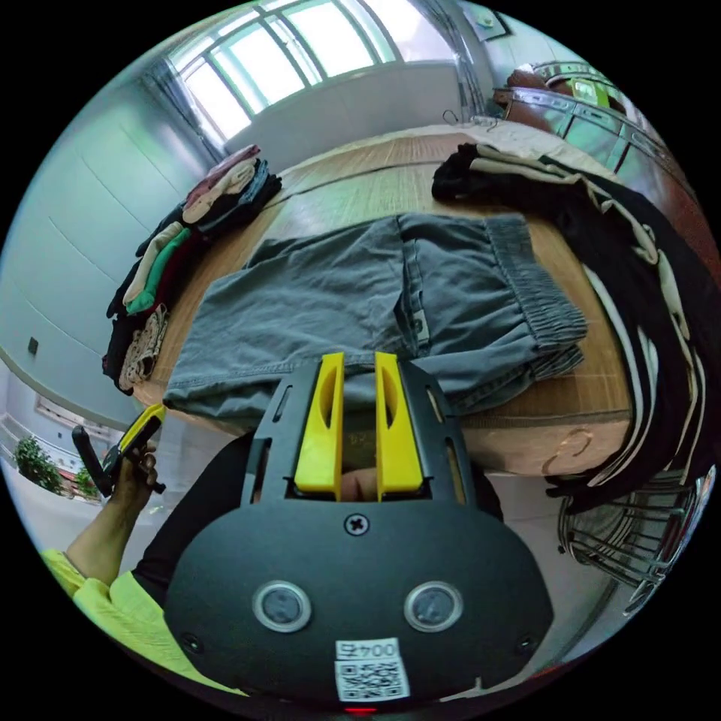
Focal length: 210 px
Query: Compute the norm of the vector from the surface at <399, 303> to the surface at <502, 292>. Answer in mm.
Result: ~112 mm.
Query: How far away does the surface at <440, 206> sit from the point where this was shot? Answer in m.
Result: ~0.344 m.
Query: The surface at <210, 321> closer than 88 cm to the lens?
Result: Yes.
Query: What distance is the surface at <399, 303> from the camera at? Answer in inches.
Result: ~8.8 in.
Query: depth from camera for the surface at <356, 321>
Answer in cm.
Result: ~25.3 cm.
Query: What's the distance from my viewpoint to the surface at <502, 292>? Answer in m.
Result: ~0.181 m.
